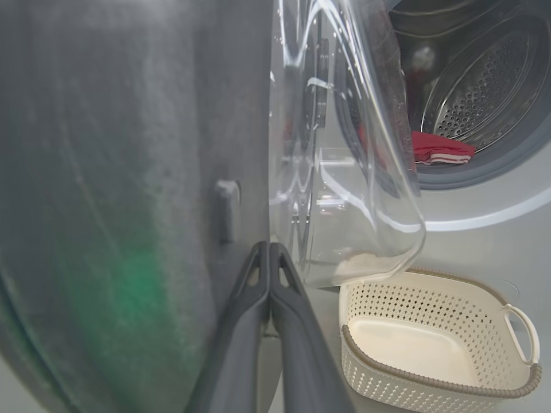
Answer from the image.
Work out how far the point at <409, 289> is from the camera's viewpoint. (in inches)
Looks like 21.5 in.

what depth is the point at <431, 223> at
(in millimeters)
The camera is 500 mm from the point at <431, 223>.

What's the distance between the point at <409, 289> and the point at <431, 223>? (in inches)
I get 5.5 in.

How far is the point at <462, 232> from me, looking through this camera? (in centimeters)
49.2 cm, roughly.

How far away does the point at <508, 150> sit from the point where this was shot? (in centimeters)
Looks like 42.2 cm.

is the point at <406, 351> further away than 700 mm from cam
No.

